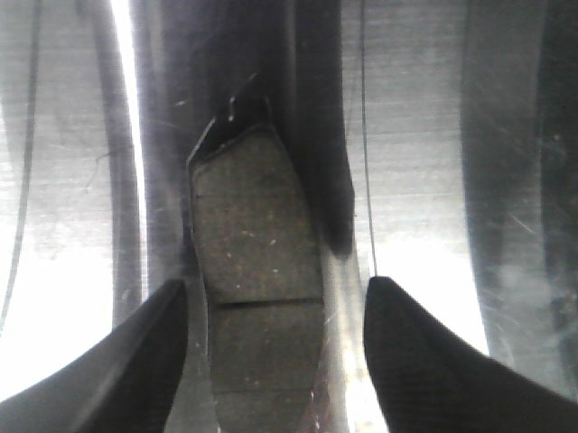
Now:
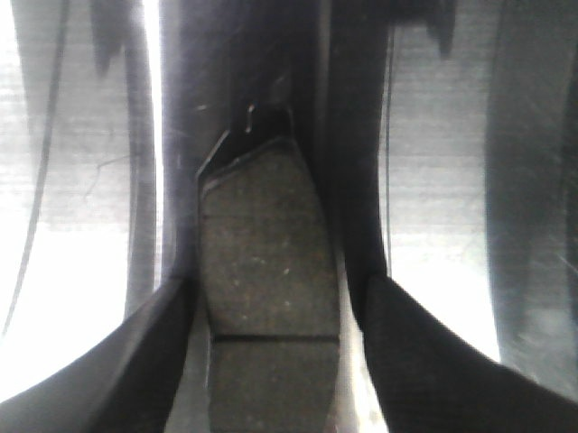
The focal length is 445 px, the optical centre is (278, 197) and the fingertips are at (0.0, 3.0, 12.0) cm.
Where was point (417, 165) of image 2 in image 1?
[383, 142]
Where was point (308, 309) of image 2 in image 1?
[294, 275]
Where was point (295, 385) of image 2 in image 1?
[287, 345]
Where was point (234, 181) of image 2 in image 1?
[222, 164]
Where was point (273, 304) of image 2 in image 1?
[263, 272]
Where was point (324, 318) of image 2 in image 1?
[309, 282]
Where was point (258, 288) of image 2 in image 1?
[249, 258]
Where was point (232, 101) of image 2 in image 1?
[215, 93]
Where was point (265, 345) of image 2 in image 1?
[258, 311]
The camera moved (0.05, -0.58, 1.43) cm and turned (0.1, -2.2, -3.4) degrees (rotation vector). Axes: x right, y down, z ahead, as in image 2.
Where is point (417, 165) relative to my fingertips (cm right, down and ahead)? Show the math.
Same point in image 1: (383, 142)
Lens distortion: small
Corrected for the turn = (383, 142) rotated by (-0.1, 2.2, 3.4) degrees = (404, 149)
Shift in y = 149 - 165 = -16 px
Pixels from centre = 149 - 197 = -48 px
Depth = (focal length · move down - pixels from centre · move ahead) / shift = (445 · (-0.58) - (-48) · 1.43) / (-16) = (-258.1 - (-68.64)) / (-16) = -189.46 / (-16) = 11.8 cm
Right of the camera = (x - centre x) · depth / focal length = (417 - 278) · 11.8 / 445 = 3.7 cm
Down from the camera = (y - centre y) · depth / focal length = (165 - 197) · 11.8 / 445 = -0.8 cm
From the fingertips = (right, down, depth) - fingertips = (3.7, -0.8, 11.8) - (0.0, 3.0, 12.0) = (3.7, -3.8, -0.2) cm
Between the fingers? no
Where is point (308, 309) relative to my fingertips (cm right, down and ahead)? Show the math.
Same point in image 1: (294, 275)
Lens distortion: small
Corrected for the turn = (294, 275) rotated by (-0.1, 2.2, 3.4) degrees = (306, 277)
Shift in y = 277 - 309 = -32 px
Pixels from centre = 277 - 197 = 80 px
Depth = (focal length · move down - pixels from centre · move ahead) / shift = (445 · (-0.58) - 80 · 1.43) / (-32) = (-258.1 - 114.4) / (-32) = -372.5 / (-32) = 11.6 cm
Right of the camera = (x - centre x) · depth / focal length = (308 - 278) · 11.6 / 445 = 0.8 cm
Down from the camera = (y - centre y) · depth / focal length = (309 - 197) · 11.6 / 445 = 2.9 cm
From the fingertips = (right, down, depth) - fingertips = (0.8, 2.9, 11.6) - (0.0, 3.0, 12.0) = (0.8, -0.1, -0.4) cm
Between the fingers? yes
